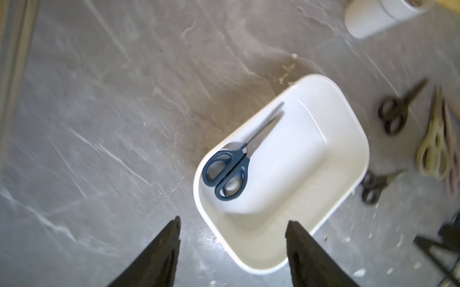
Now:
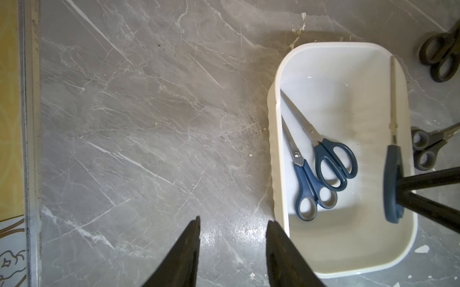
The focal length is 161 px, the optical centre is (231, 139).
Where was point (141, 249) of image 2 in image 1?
[105, 245]
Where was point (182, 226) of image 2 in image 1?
[153, 227]
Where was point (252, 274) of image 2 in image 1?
[213, 281]
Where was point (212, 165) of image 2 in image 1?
[192, 172]
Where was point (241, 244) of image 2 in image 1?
[207, 251]
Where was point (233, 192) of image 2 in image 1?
[208, 201]
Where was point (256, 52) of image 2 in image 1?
[250, 78]
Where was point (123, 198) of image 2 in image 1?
[96, 191]
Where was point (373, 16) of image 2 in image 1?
[349, 70]
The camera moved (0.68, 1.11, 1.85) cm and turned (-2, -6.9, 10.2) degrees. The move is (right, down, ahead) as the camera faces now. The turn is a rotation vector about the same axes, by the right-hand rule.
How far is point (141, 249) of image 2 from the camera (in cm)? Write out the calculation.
Same point in image 1: (105, 245)
Lens distortion: small, but non-square pixels can throw off triangulation
Estimated depth ≈ 21.7 cm
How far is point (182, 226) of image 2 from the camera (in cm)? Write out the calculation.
Same point in image 1: (153, 227)
Lens distortion: small, but non-square pixels can throw off triangulation
Estimated depth ≈ 22.3 cm
